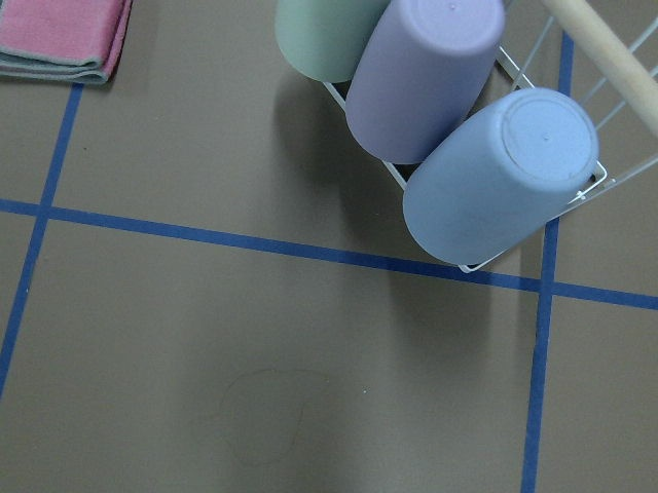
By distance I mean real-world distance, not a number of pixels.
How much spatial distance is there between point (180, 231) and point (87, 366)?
12.4 centimetres

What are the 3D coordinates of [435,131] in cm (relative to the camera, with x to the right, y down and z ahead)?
(6.3, -6.7, 27.9)

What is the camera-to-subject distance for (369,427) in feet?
1.14

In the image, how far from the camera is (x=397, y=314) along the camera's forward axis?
0.36m

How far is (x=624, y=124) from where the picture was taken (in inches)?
14.84

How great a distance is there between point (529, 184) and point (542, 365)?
0.20 meters

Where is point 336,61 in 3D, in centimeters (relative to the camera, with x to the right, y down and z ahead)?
(0.5, -11.9, 30.8)

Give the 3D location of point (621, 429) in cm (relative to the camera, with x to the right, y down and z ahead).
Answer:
(21.1, 13.4, 34.1)

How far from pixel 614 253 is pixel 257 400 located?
0.29m

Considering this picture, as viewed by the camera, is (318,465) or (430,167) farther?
(318,465)

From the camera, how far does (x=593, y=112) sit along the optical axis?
1.243 ft

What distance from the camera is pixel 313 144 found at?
0.38m

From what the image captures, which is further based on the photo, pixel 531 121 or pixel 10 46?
pixel 10 46

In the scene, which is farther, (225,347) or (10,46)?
(10,46)

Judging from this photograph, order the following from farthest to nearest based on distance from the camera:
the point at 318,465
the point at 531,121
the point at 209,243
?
1. the point at 209,243
2. the point at 318,465
3. the point at 531,121

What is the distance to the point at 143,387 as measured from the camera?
357 millimetres

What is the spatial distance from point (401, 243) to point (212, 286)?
15.0 centimetres

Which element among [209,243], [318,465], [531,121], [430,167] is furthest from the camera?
[209,243]

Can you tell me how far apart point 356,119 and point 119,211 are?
0.21 m

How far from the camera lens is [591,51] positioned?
210mm

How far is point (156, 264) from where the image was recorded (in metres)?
0.37

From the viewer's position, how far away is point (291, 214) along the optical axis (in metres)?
0.38

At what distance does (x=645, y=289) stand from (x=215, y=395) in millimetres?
333
